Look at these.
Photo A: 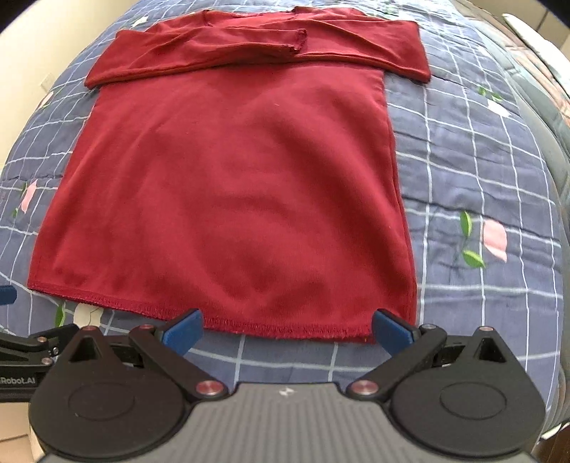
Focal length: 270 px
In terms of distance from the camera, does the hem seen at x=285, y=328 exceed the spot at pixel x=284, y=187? No
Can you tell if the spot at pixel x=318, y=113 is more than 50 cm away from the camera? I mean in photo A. No
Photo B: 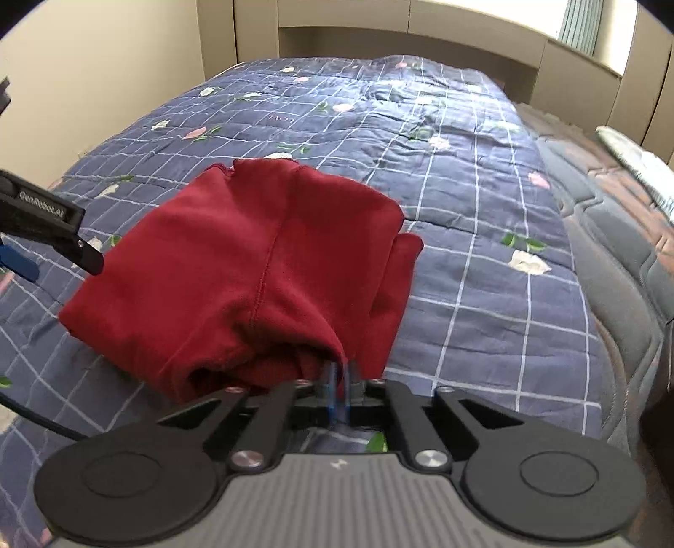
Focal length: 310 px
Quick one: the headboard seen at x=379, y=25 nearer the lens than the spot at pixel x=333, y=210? No
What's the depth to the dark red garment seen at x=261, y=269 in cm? 21.6 cm
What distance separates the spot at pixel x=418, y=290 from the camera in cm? 26.4 cm
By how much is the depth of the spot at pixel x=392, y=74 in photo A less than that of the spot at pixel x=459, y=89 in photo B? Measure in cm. 43.1 cm
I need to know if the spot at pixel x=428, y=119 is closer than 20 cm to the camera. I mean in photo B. No
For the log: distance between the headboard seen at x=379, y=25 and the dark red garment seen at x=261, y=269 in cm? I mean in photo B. 162.5 cm
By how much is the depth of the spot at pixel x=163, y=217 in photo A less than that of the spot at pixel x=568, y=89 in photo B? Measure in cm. 78.9 cm
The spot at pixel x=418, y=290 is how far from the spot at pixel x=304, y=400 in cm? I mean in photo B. 18.9 cm
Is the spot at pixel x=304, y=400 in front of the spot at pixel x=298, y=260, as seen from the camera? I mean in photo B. Yes
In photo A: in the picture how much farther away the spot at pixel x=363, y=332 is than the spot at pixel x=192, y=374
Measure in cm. 11.8 cm
